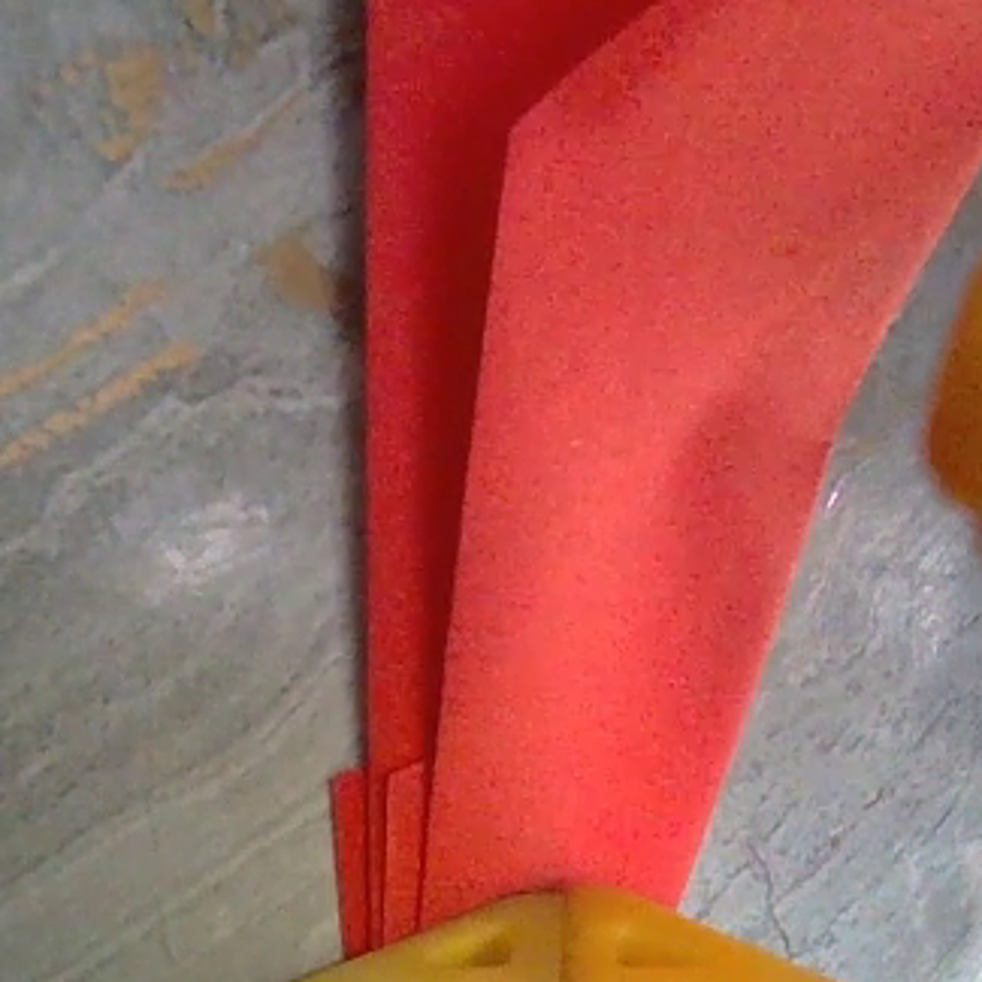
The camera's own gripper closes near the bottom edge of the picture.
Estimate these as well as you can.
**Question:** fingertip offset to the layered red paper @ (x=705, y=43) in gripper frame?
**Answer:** right: 10 mm; up: 66 mm; forward: 15 mm

